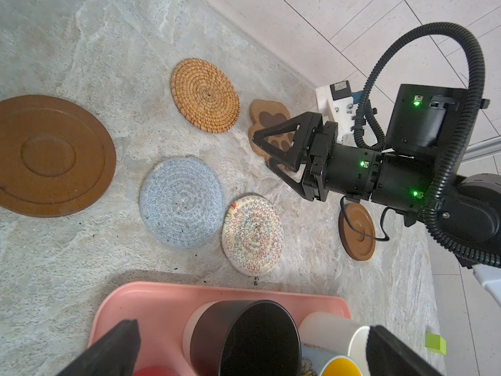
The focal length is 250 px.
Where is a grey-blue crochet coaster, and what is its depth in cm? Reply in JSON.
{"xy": [181, 202], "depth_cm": 30.1}
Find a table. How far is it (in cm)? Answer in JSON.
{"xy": [26, 13], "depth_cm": 25.8}
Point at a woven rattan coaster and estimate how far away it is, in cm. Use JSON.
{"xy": [204, 94], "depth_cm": 35.9}
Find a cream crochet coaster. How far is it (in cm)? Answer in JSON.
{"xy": [252, 233], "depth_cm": 35.1}
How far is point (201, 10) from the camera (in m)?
0.400
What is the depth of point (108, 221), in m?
0.258
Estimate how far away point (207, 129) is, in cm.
34.8
